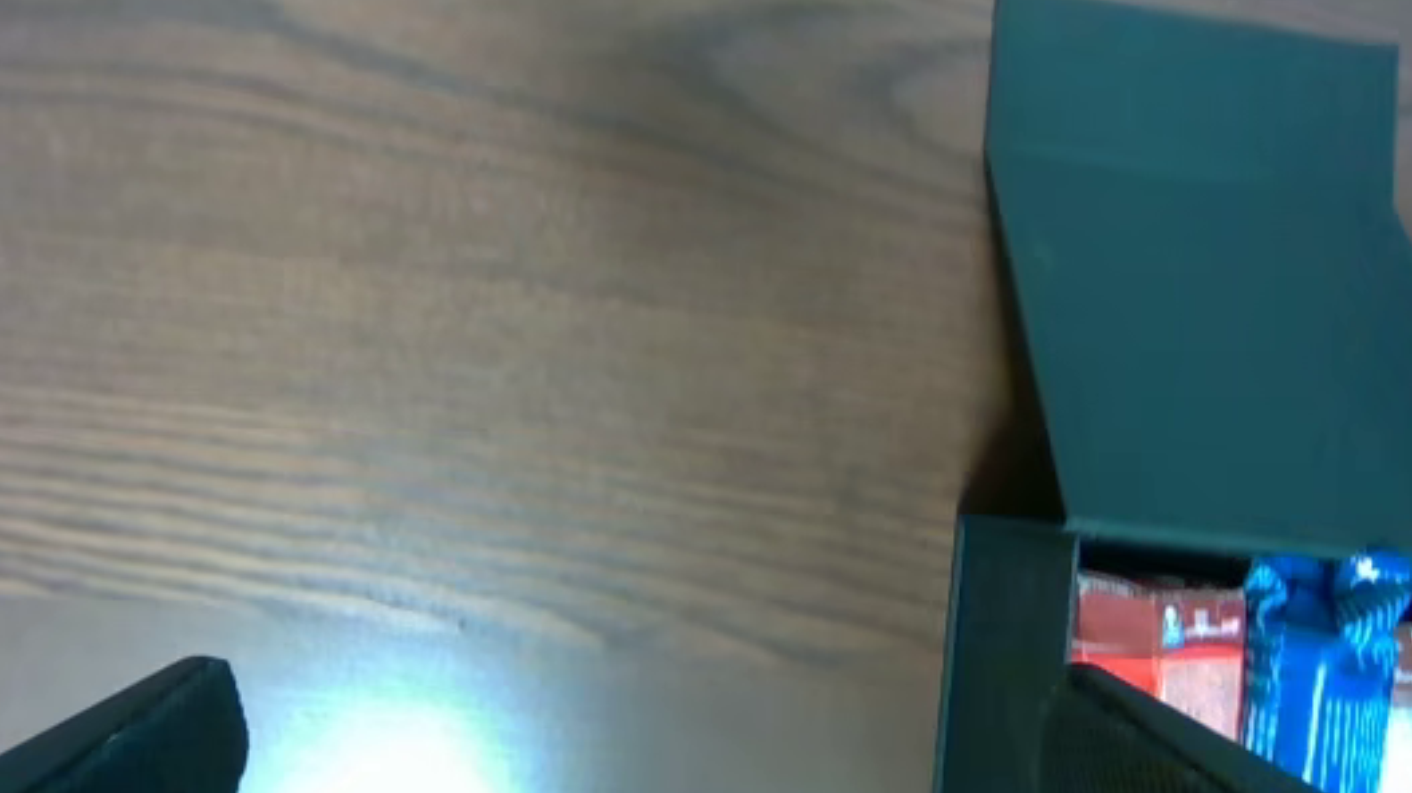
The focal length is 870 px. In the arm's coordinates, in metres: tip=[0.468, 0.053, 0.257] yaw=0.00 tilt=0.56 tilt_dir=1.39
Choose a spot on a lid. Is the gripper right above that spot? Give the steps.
Lid: at (1260, 395)
Spot straight below the gripper: (557, 542)
Error right in the image ≈ 0.269 m
Error up in the image ≈ 0.061 m
Image right, in the arm's axes = (cos(yaw), sin(yaw)) = (cos(0.00), sin(0.00)) = (1.000, 0.000)
Image up, in the arm's axes = (-sin(yaw), cos(yaw)) = (0.000, 1.000)
Move = error right × image right + error up × image up = 0.269 × (1.000, 0.000) + 0.061 × (0.000, 1.000) = (0.269, 0.061) m
Target = tip + move = (0.468, 0.053) + (0.269, 0.061) = (0.737, 0.114) m
Length of the move = √(0.269² + 0.061²) = 0.276 m
Lined up (within 0.02 m)? 0.276 ≥ 0.02, so no
